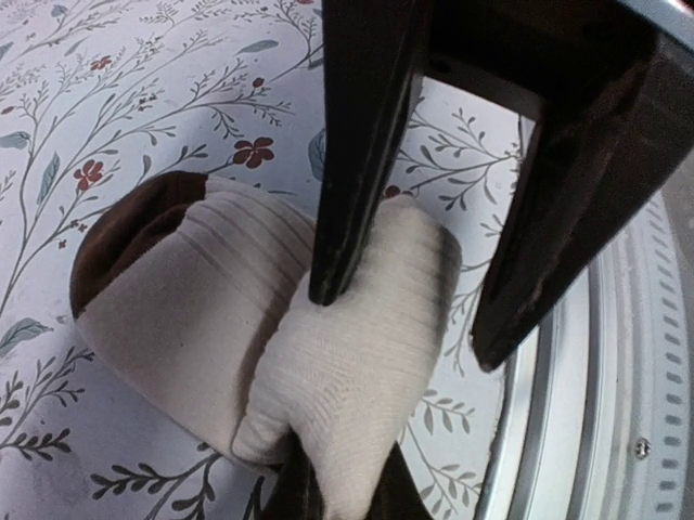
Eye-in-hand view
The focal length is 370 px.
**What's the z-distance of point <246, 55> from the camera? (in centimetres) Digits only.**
17.6

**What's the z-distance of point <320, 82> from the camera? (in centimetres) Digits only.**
17.4

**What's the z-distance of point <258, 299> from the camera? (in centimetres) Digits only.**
10.5

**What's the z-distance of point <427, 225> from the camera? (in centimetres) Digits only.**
9.4

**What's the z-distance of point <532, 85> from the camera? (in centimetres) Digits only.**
7.6

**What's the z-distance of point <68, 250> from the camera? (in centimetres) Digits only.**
11.3

